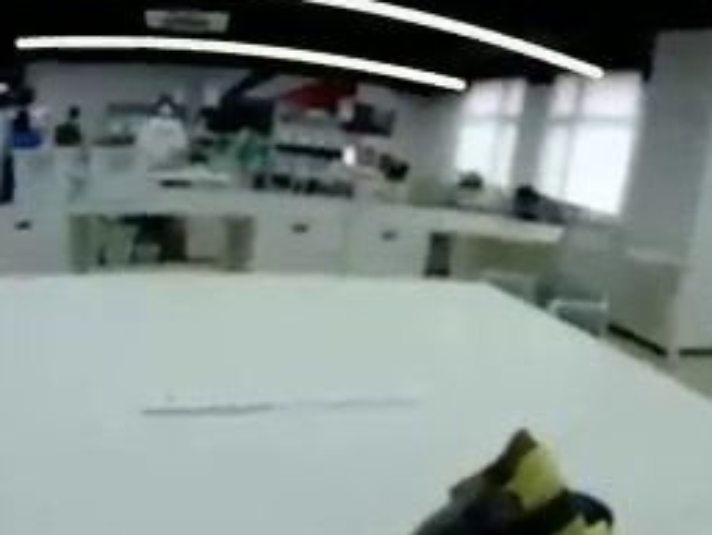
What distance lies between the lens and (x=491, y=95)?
20.399 ft

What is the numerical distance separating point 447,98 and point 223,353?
19.888ft

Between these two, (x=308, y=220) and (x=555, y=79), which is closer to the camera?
(x=308, y=220)

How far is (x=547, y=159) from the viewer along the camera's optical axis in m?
5.893

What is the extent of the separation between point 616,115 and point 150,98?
471.5cm

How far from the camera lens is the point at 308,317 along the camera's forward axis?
34.63 inches

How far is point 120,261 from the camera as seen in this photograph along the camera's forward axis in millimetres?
4696

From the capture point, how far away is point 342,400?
0.584 meters

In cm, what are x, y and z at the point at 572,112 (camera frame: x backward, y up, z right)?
(-565.0, 167.6, 213.8)

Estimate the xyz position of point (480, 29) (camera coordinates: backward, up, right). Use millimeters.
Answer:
(-5315, 2359, 1110)

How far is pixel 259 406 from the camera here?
0.551 metres

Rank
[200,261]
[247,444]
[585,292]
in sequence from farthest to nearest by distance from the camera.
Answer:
[200,261]
[585,292]
[247,444]

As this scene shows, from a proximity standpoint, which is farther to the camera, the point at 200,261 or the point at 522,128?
the point at 522,128

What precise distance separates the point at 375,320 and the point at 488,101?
581.8 centimetres

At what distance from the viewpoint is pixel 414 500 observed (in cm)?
41.2

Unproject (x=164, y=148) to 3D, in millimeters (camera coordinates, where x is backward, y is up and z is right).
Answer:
(-5708, 1264, -1939)

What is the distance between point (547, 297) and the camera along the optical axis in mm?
2431

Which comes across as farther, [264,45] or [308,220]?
[264,45]

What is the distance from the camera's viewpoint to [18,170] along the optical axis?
2125 millimetres

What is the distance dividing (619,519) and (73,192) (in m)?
2.368

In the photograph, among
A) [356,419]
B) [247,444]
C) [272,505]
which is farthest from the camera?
[356,419]

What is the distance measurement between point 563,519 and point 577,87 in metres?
6.101

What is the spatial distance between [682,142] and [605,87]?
1.542m
